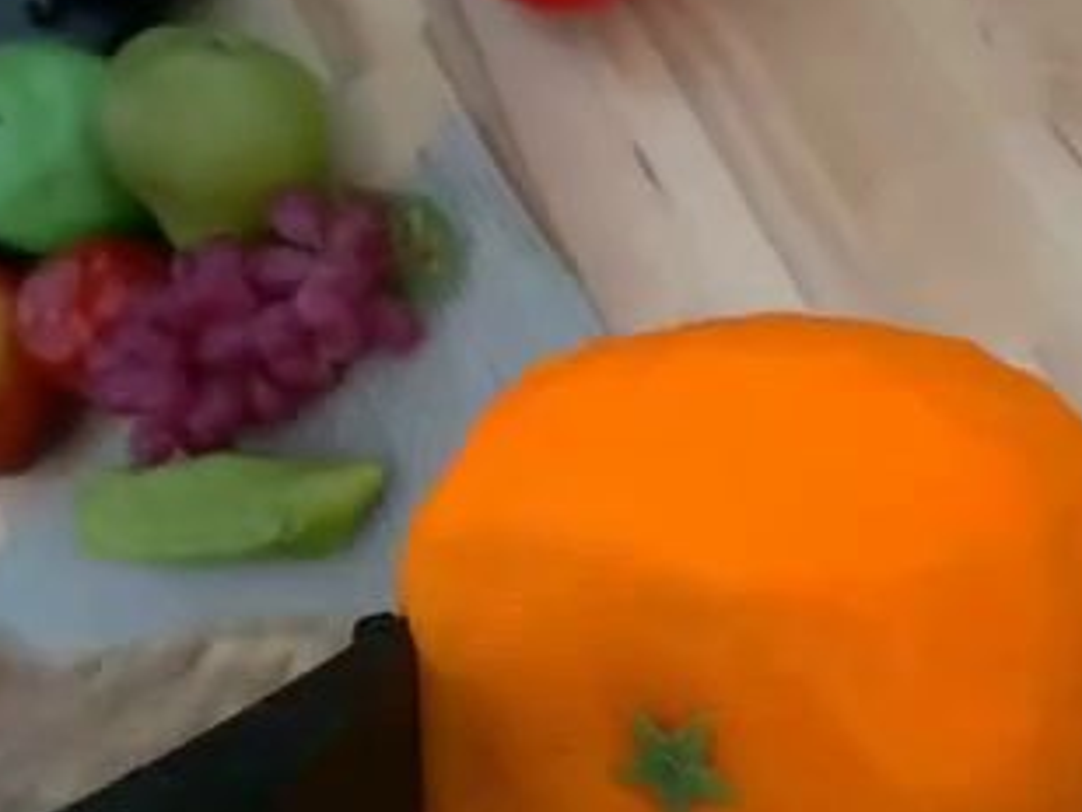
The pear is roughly 8 centimetres across.
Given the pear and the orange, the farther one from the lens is the pear.
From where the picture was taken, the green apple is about 41 centimetres away.
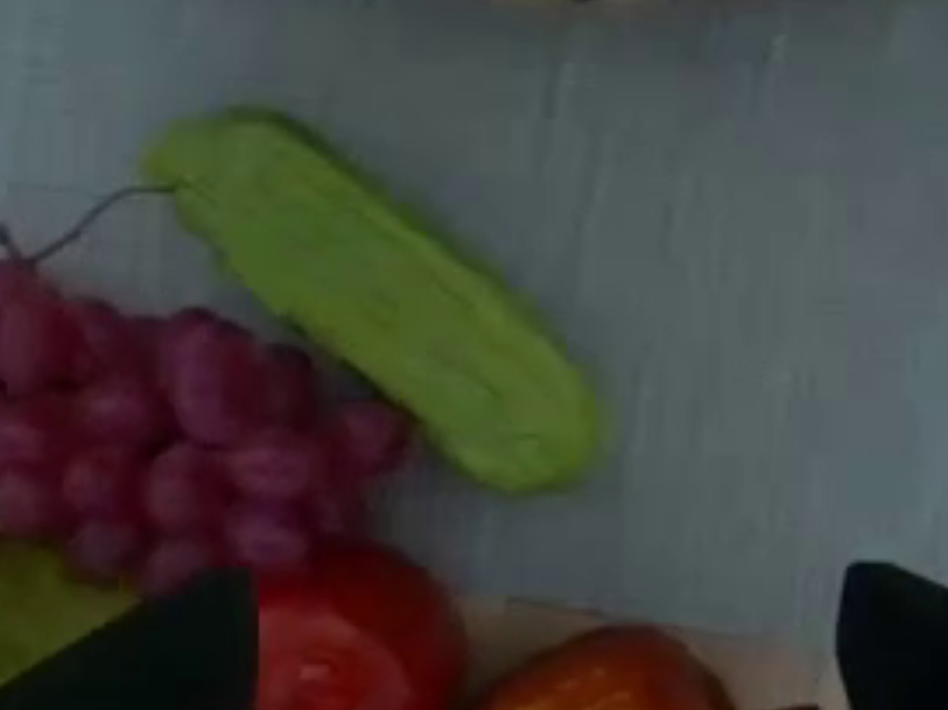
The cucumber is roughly 4 centimetres across.
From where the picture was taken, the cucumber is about 25 centimetres away.
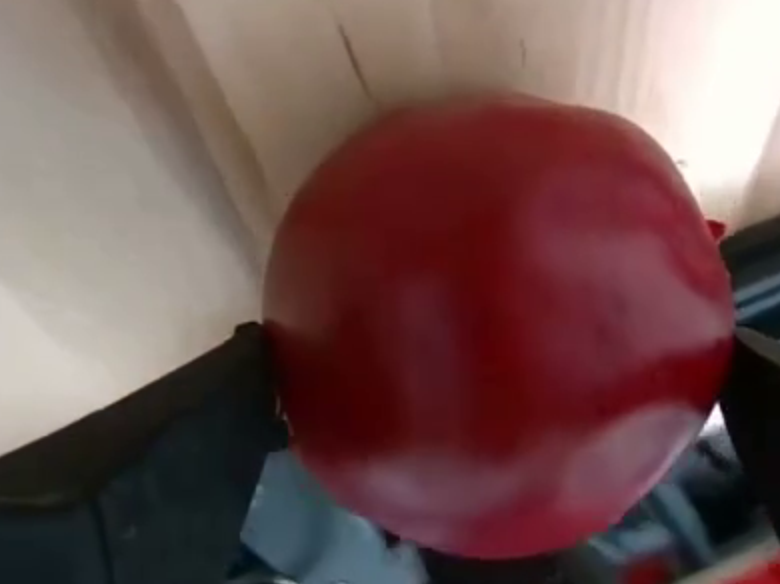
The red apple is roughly 7 centimetres across.
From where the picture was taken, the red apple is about 8 centimetres away.
